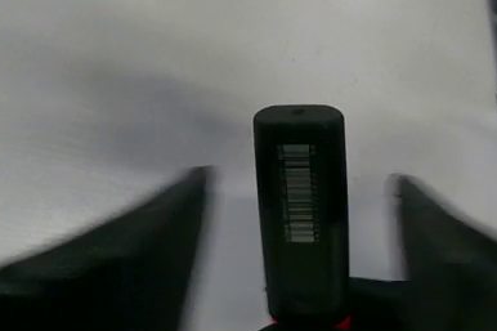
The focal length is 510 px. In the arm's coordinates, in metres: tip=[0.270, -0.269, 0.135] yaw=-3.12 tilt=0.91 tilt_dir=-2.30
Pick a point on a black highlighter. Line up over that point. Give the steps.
Black highlighter: at (298, 138)
Where the gripper would land: (298, 183)
Error right in the picture ≈ -0.009 m
Error up in the picture ≈ 0.018 m
Picture right, in the arm's axes = (cos(yaw), sin(yaw)) = (cos(-3.12), sin(-3.12)) = (-1.000, -0.022)
Picture up, in the arm's axes = (-sin(yaw), cos(yaw)) = (0.022, -1.000)
Move = error right × picture right + error up × picture up = -0.009 × (-1.000, -0.022) + 0.018 × (0.022, -1.000) = (0.009, -0.018) m
New position = tip + move = (0.270, -0.269) + (0.009, -0.018) = (0.279, -0.287) m
Length of the move = √(0.009² + (-0.018)²) = 0.02012 m
Lined up before the move (within 0.02 m)? 0.02012 ≥ 0.02, so no
